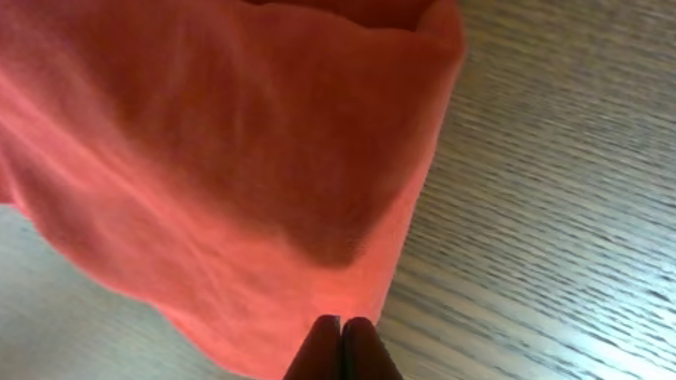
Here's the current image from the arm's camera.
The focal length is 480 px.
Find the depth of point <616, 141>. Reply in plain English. Maybe 109 millimeters.
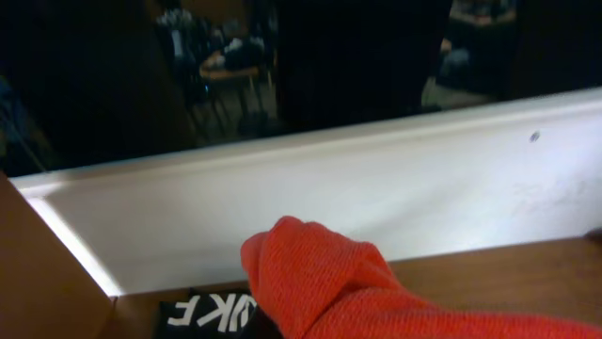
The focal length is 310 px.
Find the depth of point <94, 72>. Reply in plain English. Maybe 562 millimeters.
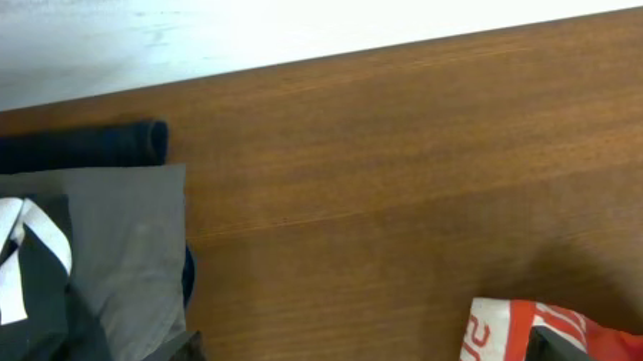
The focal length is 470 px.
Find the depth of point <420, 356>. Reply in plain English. Maybe 348 millimeters.
